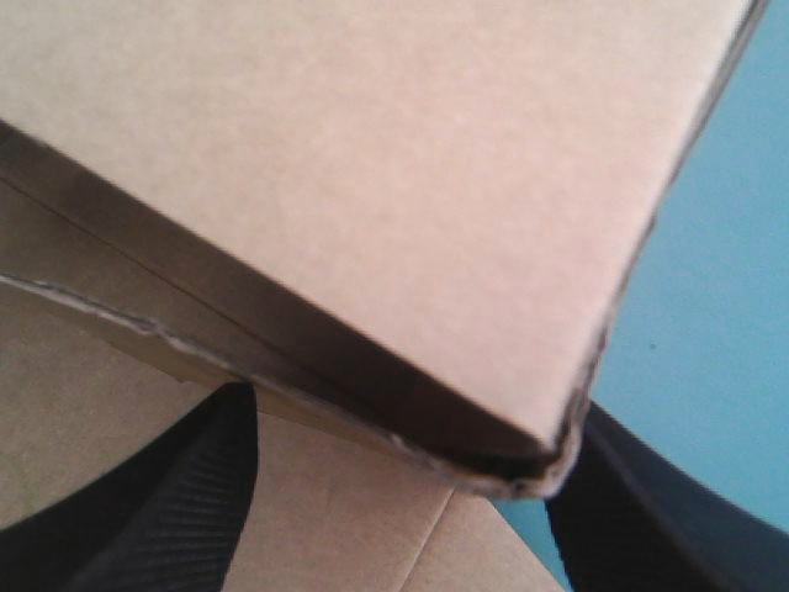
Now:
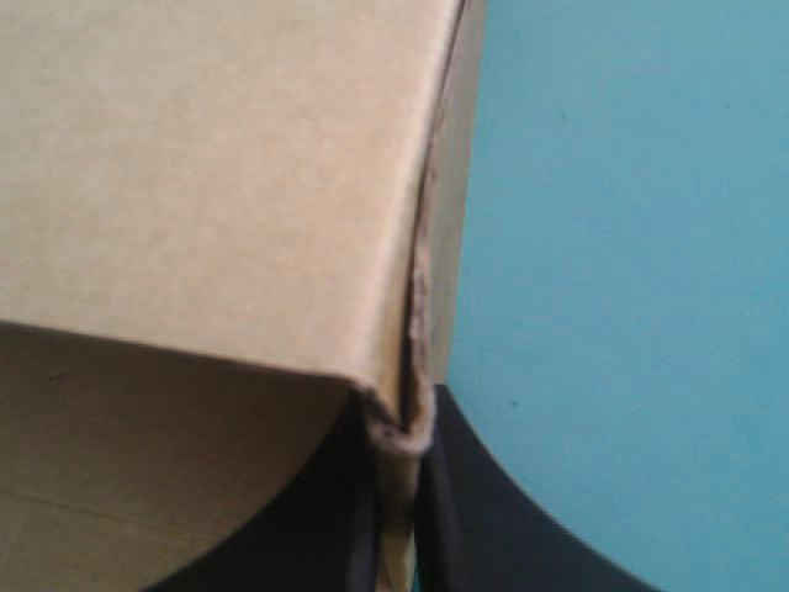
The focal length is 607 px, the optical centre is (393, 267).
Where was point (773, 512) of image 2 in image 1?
out of view
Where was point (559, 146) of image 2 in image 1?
[777, 65]
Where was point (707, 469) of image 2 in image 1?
out of view
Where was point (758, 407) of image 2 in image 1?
out of view
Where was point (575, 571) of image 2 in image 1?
on the gripper
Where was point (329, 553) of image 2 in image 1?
on the gripper
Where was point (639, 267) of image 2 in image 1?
out of view
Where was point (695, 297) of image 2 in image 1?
out of view
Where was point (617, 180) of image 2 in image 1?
out of view
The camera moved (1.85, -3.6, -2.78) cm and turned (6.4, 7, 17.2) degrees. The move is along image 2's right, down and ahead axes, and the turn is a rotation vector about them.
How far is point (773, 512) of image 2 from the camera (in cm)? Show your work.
Match in image 1: out of view, so can't triangulate
Depth ≈ 26.5 cm
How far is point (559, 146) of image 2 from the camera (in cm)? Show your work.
Match in image 1: (777, 65)
Lens distortion: small
Corrected for the turn = (777, 65) rotated by (-6.4, -7, -17.2) degrees = (611, 63)
Parallax in y = 63 - 146 = -83 px
Pixels from centre = 63 - 267 = -204 px
Depth = (focal length * move down - pixels from centre * move ahead) / parallax = (607 * (-3.6) - (-204) * (-2.78)) / (-83) = (-2185.2 - 567.12) / (-83) = -2752.32 / (-83) = 33.2 cm
